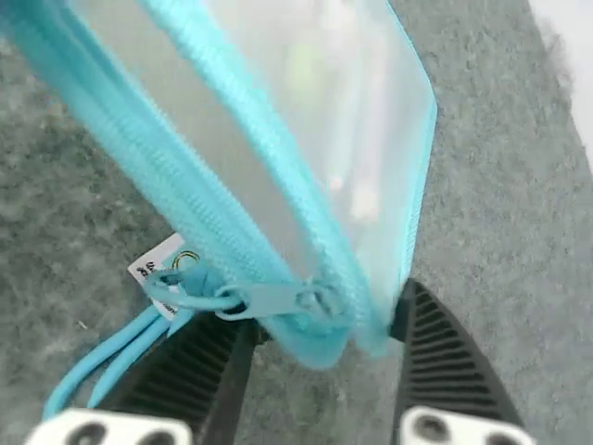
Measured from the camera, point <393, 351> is 22 cm away.
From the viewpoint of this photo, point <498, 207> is 30 cm away.
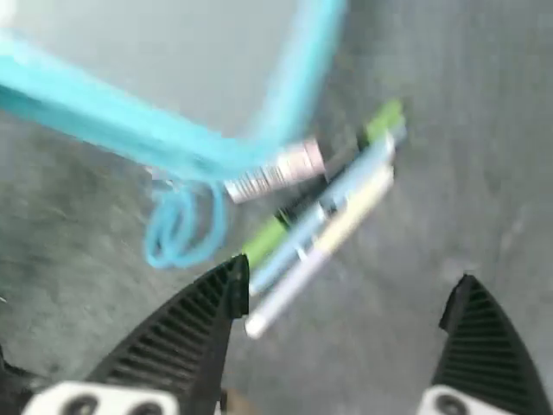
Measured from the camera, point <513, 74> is 23 cm away.
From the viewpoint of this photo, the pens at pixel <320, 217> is 25 cm away.
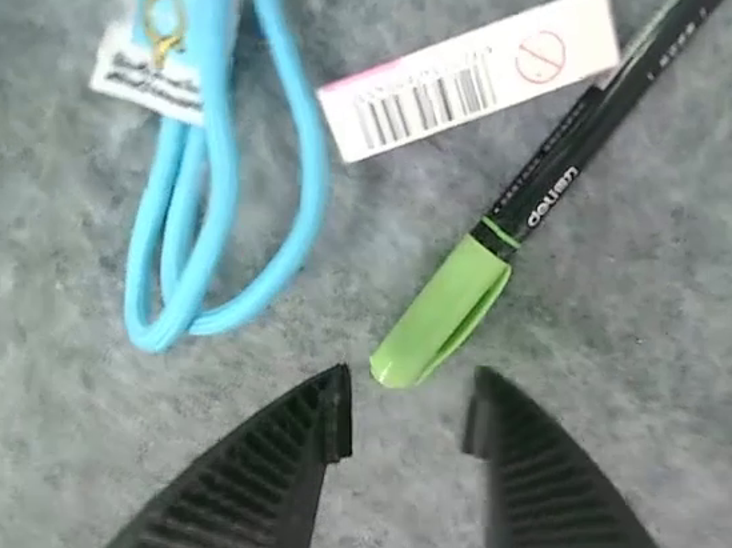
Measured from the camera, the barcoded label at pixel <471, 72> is 12 cm away.
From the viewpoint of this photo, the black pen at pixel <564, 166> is 13 cm away.
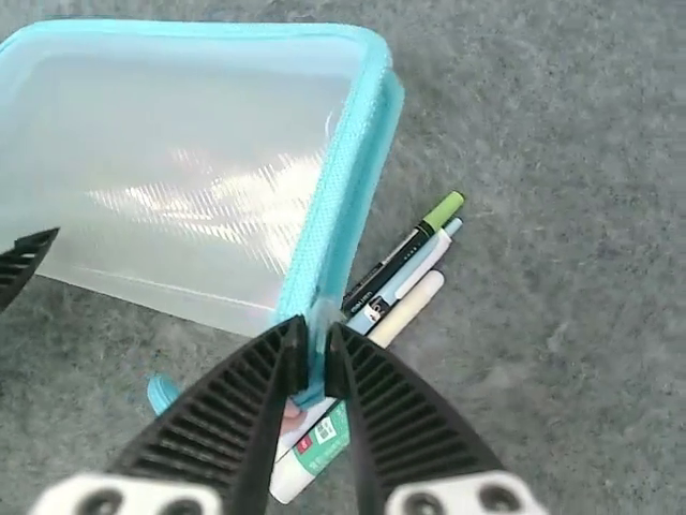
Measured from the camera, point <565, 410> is 29 cm away.
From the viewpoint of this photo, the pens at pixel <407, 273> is 27 cm away.
